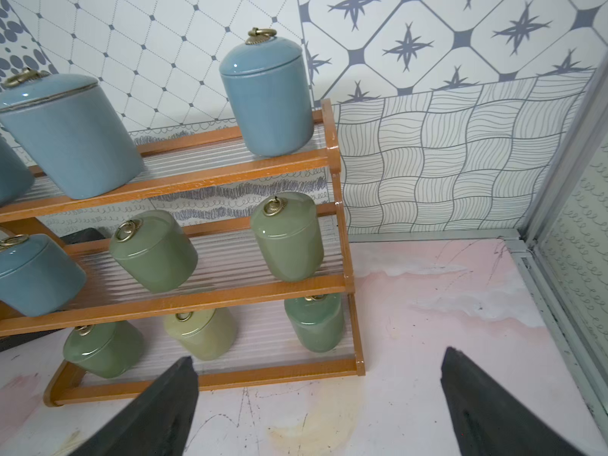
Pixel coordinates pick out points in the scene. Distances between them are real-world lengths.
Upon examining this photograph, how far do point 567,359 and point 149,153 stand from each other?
0.606 metres

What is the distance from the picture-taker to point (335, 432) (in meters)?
0.333

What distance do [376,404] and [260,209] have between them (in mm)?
288

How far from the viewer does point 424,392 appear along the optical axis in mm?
340

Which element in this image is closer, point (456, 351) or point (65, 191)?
point (456, 351)

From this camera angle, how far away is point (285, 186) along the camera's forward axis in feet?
1.688

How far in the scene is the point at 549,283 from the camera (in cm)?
42.8

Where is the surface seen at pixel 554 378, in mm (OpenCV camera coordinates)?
(326, 182, 317)

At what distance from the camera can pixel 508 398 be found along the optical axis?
6.6cm

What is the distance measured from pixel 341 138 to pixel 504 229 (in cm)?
38.3

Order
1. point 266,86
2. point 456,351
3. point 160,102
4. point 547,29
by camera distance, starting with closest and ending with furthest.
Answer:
point 456,351, point 266,86, point 547,29, point 160,102

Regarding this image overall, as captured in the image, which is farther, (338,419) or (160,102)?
(160,102)

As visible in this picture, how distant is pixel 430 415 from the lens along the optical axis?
1.057 ft

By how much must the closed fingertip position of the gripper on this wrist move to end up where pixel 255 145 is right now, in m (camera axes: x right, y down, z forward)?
(-0.052, -0.123, 0.151)

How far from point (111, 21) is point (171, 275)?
348 mm

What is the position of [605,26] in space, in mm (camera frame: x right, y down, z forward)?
(368, -229, 285)

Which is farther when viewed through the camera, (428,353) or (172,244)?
(428,353)

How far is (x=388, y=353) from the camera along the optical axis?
38.1cm

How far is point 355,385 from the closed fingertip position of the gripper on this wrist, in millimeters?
319

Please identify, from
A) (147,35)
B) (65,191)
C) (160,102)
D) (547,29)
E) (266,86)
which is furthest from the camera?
(160,102)

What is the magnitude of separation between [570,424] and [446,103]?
0.411 metres

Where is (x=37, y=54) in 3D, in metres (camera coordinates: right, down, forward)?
(-0.419, -0.256, 0.421)

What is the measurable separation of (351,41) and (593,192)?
41.9 cm

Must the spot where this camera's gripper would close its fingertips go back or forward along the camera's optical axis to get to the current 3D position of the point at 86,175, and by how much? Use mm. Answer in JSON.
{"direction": "forward", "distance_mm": 155}

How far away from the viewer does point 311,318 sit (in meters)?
0.334

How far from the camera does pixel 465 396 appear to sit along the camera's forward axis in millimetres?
78

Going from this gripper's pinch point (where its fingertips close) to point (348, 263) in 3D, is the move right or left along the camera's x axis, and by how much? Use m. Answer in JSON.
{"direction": "right", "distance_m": 0.045}
